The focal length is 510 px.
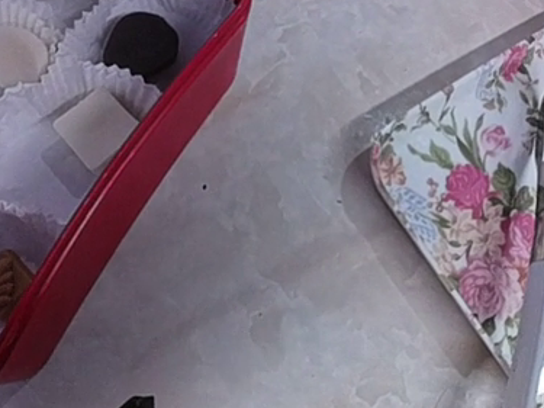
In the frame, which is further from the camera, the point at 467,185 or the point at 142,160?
the point at 467,185

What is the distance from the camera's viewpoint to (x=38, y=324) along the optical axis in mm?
152

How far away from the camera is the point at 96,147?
19.4 cm

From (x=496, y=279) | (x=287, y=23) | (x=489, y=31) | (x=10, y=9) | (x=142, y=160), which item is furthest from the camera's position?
(x=489, y=31)

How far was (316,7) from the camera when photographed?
0.252 metres

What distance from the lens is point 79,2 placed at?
0.226 m

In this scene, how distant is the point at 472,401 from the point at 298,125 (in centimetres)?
15.0

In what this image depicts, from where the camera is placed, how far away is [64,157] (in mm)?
207

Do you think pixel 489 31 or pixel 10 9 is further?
pixel 489 31

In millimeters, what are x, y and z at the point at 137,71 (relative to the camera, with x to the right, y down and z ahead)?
(-57, -53, 203)

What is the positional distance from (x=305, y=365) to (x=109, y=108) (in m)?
0.130

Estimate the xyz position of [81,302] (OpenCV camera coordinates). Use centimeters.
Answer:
(-7.6, 3.9, 19.4)

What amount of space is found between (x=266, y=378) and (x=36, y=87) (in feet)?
0.487

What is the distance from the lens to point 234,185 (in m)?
0.219

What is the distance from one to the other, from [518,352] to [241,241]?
0.414 ft

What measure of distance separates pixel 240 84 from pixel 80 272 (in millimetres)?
113

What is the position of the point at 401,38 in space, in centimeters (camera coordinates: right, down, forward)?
(6.7, -8.8, 25.6)

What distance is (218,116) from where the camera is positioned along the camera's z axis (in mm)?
227

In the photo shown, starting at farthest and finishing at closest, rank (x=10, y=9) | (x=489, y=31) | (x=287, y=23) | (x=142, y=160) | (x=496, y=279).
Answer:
(x=489, y=31) > (x=287, y=23) > (x=496, y=279) > (x=10, y=9) > (x=142, y=160)

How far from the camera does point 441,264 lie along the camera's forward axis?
0.728 ft

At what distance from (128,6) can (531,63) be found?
8.79 inches

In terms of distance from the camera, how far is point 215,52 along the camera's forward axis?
17.4 centimetres

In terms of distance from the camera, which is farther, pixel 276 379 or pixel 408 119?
pixel 408 119
